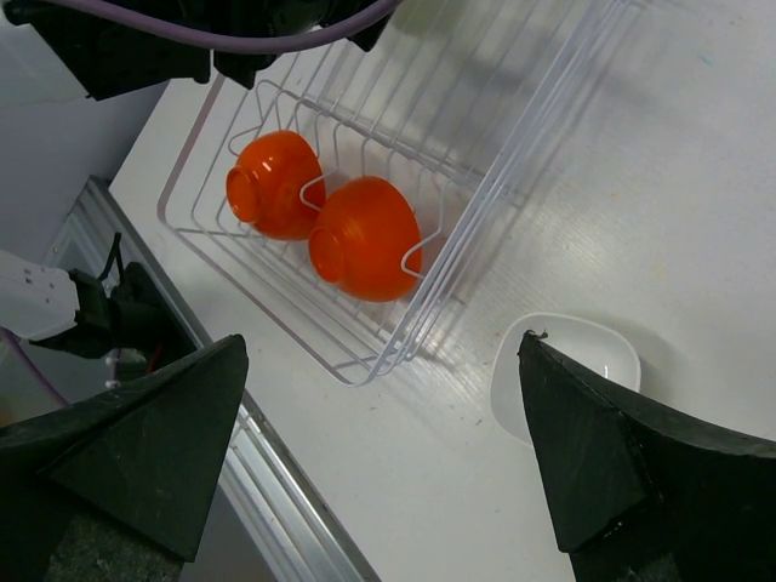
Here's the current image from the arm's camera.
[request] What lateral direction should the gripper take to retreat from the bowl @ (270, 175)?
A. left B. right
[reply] B.
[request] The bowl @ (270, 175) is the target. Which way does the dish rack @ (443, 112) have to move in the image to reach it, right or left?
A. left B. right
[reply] A.
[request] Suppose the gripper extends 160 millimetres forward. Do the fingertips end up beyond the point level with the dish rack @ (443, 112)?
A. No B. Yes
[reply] A.
